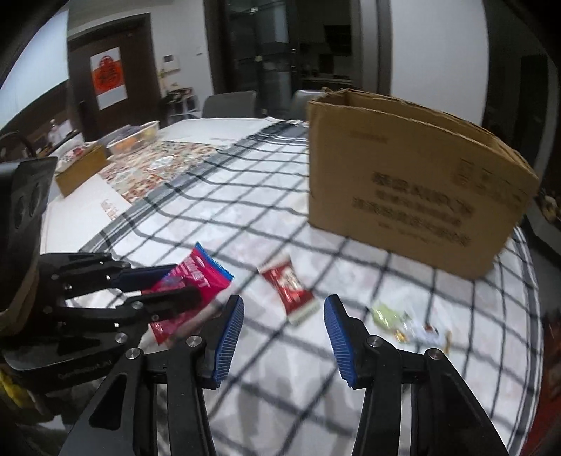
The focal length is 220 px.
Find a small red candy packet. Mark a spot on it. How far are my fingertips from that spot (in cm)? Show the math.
Where the fingertips would meet: at (285, 301), depth: about 12.9 cm
Small red candy packet: at (289, 284), depth: about 19.0 cm
Forward = object depth - fingertip depth = 19.0 - 12.9 = 6.1 cm
Right of the fingertips: about 0.4 cm
Down from the fingertips: about 0.2 cm
Distance = sqrt(forward^2 + right^2 + down^2) = sqrt(6.1^2 + 0.4^2 + 0.2^2) = 6.1 cm
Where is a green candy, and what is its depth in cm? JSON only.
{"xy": [386, 314], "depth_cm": 16.9}
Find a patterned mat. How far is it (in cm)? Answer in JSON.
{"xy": [154, 175], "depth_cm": 44.7}
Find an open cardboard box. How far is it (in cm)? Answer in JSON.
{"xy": [403, 182], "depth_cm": 16.6}
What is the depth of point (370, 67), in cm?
100.1
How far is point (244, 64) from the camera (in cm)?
140.3
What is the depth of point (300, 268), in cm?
22.4
